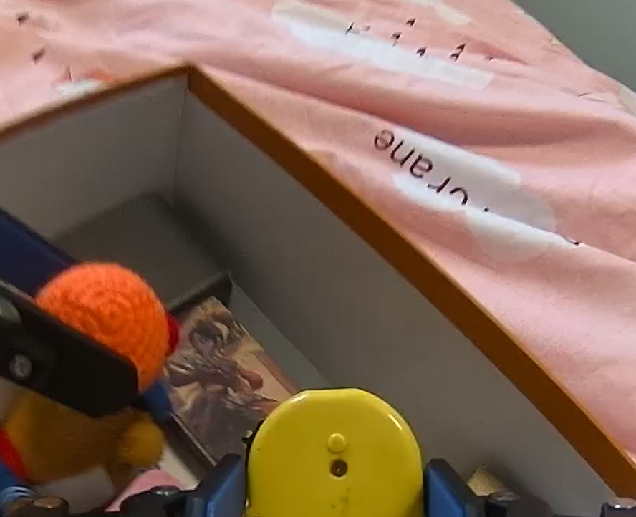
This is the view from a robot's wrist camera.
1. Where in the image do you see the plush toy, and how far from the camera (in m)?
x=32, y=440, 0.17 meters
